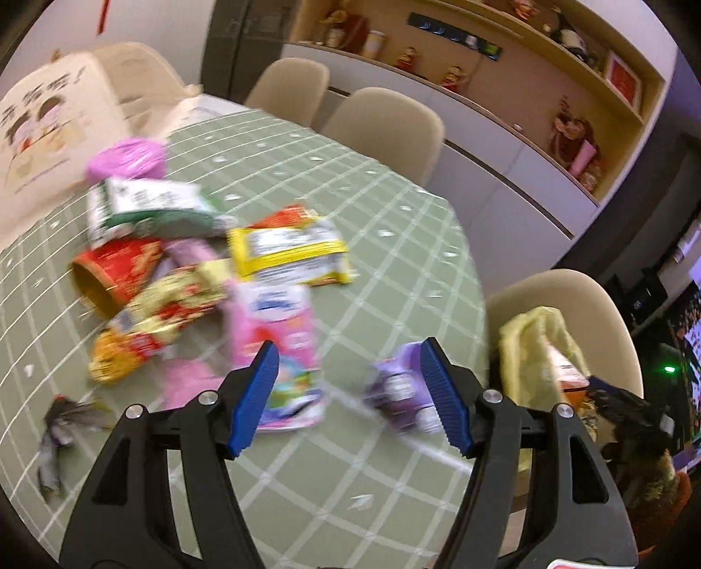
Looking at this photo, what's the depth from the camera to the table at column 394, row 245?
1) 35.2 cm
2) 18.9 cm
1

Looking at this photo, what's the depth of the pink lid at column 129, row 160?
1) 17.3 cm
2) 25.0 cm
1

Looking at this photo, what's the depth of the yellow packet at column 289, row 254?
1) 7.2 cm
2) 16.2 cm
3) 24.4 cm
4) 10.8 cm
3

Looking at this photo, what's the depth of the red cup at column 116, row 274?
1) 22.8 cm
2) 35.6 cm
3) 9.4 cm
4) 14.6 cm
4

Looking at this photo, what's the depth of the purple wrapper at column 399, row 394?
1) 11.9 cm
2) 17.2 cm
2

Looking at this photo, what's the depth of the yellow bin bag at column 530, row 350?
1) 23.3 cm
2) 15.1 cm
1

